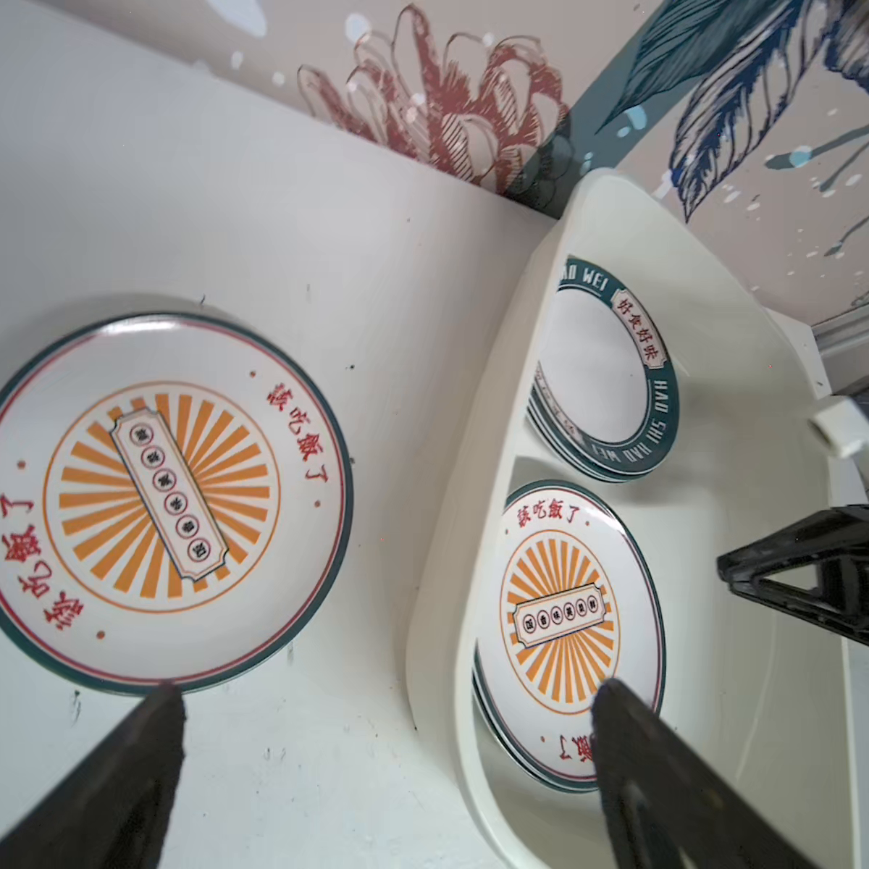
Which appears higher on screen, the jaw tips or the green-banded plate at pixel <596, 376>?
The green-banded plate at pixel <596, 376>.
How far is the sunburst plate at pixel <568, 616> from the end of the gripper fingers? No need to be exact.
Around 30 centimeters.
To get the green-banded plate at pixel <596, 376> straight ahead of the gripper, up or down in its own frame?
Down.
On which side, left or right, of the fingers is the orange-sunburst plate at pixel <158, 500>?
Left.
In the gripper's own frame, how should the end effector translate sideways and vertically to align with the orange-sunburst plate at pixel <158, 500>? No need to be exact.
11 centimeters left; 6 centimeters down.
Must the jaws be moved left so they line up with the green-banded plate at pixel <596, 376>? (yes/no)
No.
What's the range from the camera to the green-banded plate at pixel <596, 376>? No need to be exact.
Around 42 centimeters.
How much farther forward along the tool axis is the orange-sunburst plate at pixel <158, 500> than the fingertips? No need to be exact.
Around 15 centimeters.
